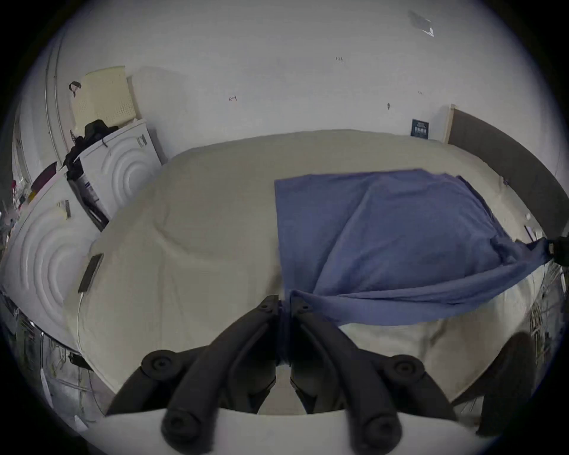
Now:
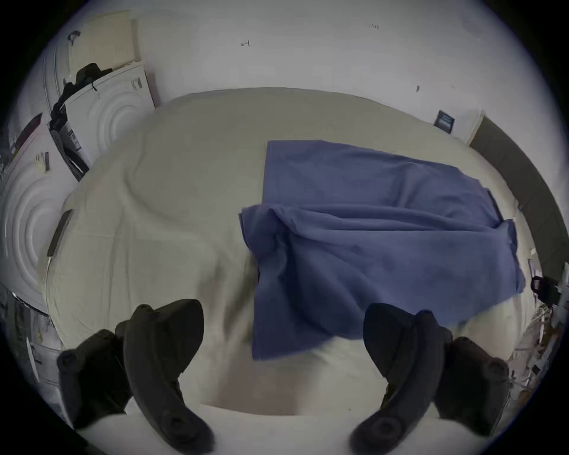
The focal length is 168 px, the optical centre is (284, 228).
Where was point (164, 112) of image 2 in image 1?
[174, 167]
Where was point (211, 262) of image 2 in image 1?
[245, 276]
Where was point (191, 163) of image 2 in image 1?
[214, 213]
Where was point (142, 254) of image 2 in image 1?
[189, 279]
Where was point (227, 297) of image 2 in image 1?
[259, 295]
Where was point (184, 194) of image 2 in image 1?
[215, 235]
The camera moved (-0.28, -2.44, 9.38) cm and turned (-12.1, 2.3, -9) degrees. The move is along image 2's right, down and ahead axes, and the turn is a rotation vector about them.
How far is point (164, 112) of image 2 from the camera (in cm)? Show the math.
Same point in image 1: (174, 167)
Lens distortion: too large to triangulate
Depth by eye ≈ 49.1 cm
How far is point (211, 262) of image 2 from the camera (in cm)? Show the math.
Same point in image 1: (245, 276)
Lens distortion: too large to triangulate
Depth by eye ≈ 15.7 cm
